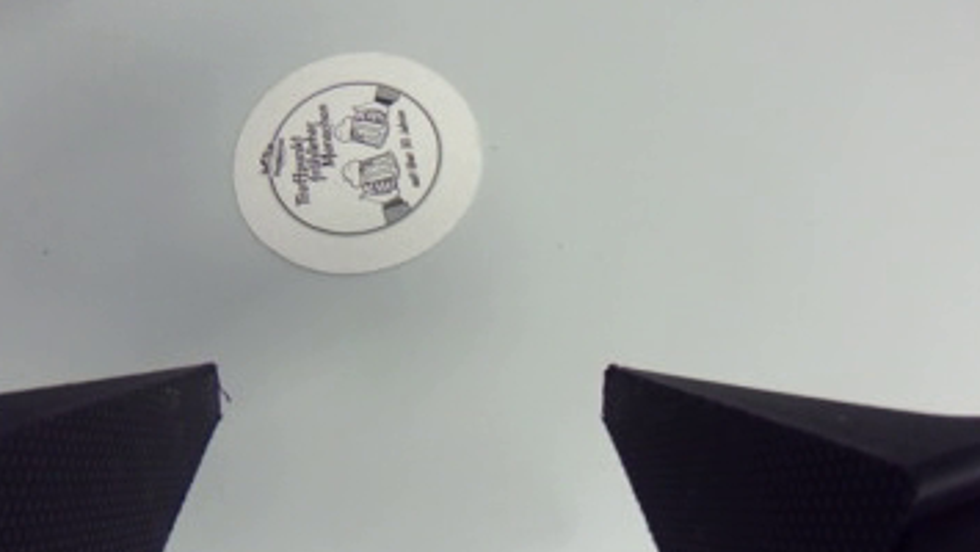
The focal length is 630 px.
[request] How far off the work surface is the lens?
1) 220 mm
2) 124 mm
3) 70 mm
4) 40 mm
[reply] 1
